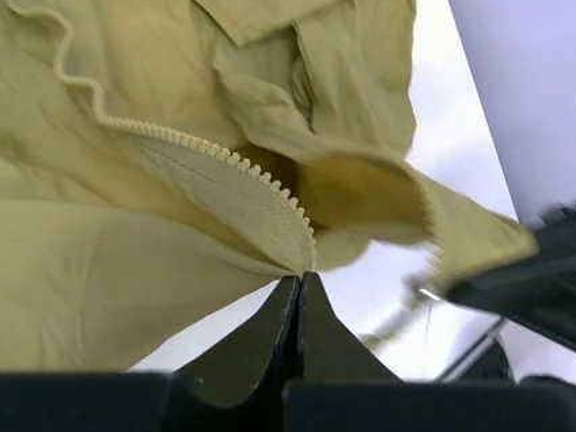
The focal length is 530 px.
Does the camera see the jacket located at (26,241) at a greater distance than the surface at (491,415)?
yep

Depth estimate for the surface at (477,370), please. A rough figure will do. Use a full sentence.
The distance from the camera to the surface at (477,370) is 0.62 m.

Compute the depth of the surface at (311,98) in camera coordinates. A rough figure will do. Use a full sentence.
The distance between the lens and the surface at (311,98) is 0.49 m.

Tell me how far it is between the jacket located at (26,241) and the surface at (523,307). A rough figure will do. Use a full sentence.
The surface at (523,307) lies at a distance from the jacket located at (26,241) of about 0.30 m.

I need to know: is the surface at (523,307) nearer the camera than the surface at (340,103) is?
yep

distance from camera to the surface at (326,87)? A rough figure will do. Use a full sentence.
From where the picture was taken, the surface at (326,87) is about 0.48 m away.

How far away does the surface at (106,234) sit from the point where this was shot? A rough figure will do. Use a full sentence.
The distance between the camera and the surface at (106,234) comes out to 0.37 m.

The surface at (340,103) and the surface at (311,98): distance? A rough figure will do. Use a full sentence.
The distance of the surface at (340,103) from the surface at (311,98) is about 0.03 m.

